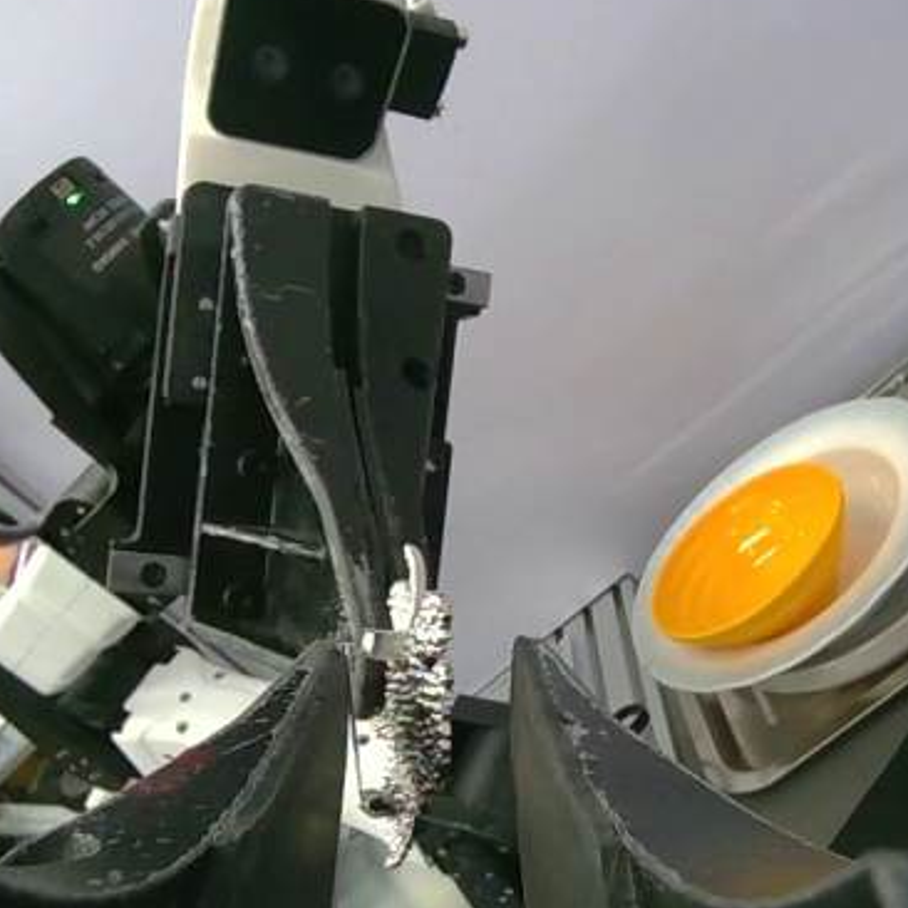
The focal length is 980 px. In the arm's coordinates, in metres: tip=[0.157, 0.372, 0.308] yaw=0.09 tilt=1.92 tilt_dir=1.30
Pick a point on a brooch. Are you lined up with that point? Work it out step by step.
Brooch: pixel (420, 693)
Where the gripper would land if lowered straight down: below the picture
Error right in the picture ≈ -0.008 m
Error up in the picture ≈ 0.006 m
Picture right, in the arm's axes = (cos(yaw), sin(yaw)) = (cos(0.09), sin(0.09)) = (0.996, 0.090)
Picture up, in the arm's axes = (-sin(yaw), cos(yaw)) = (-0.090, 0.996)
Move = error right * picture right + error up * picture up = -0.008 * (0.996, 0.090) + 0.006 * (-0.090, 0.996) = (-0.009, 0.005) m
Target = tip + move = (0.157, 0.372) + (-0.009, 0.005) = (0.148, 0.377) m
Length of the move = sqrt((-0.009)^2 + 0.005^2) = 0.010 m
Lined up (within 0.02 m)? 0.010 < 0.02, so yes
